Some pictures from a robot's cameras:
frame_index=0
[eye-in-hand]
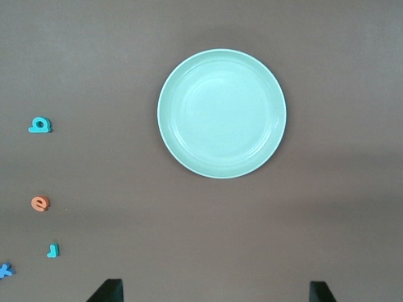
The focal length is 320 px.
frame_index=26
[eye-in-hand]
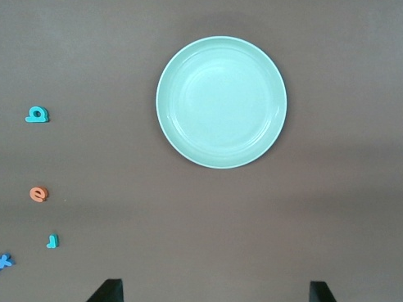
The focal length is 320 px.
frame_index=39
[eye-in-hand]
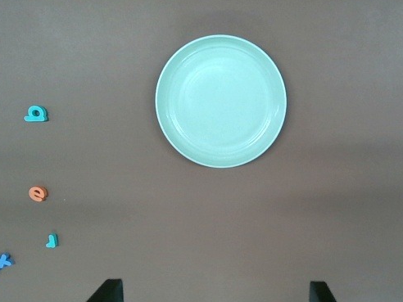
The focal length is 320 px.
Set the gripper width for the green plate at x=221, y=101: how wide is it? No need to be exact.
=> 198 mm
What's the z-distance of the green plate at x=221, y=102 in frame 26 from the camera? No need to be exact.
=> 501 mm
